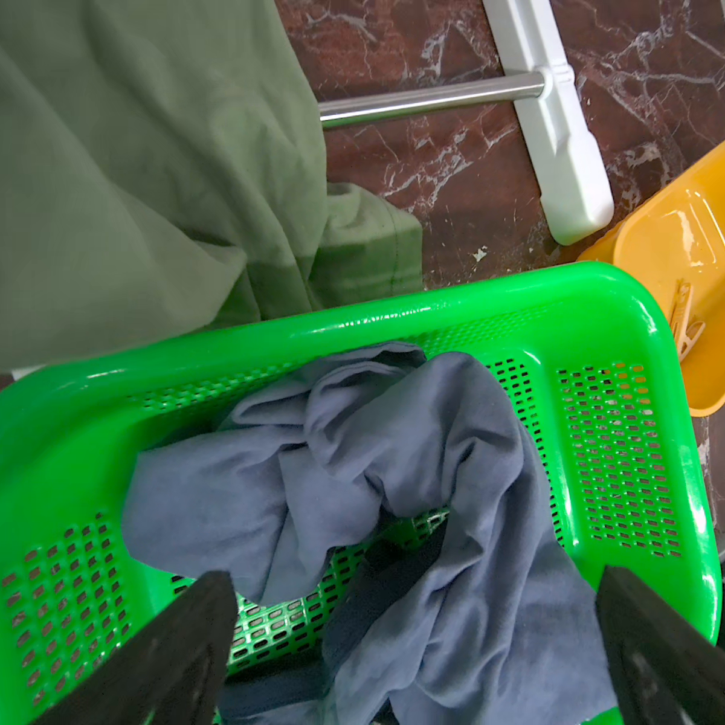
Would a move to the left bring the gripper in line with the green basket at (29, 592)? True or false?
True.

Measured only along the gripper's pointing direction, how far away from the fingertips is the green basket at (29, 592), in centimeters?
Only counting the approach direction, the green basket at (29, 592) is forward of the fingertip plane by 4.1 cm.

